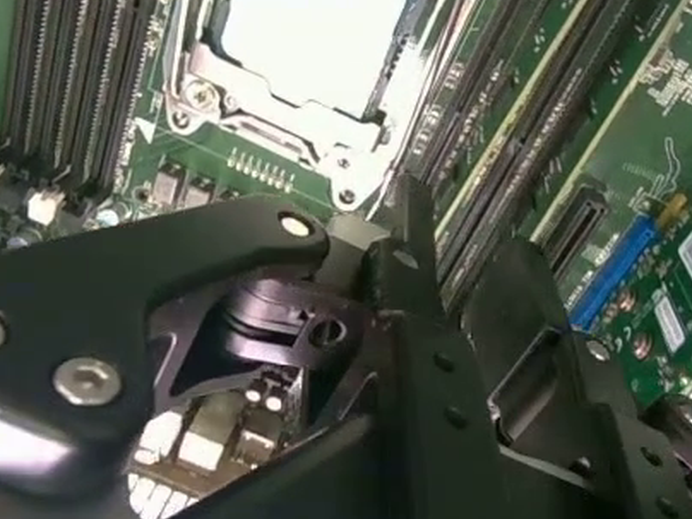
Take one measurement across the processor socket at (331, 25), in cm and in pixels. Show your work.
Physical span ≈ 7.8 cm
Edge pixels: (180, 1), (455, 46)
Span in the image = √((455 - 180)² + (46 - 1)²) = 279 px
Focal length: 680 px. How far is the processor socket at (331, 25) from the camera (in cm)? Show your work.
Distance = focal length × physical span / span in the image = 680 × 7.8 / 279 = 19.0 cm
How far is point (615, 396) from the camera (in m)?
0.11
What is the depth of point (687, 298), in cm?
16.8
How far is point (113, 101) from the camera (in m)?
0.20
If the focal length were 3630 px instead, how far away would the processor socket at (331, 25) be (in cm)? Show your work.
Distance = focal length × physical span / span in the image = 3630 × 7.8 / 279 = 101.5 cm
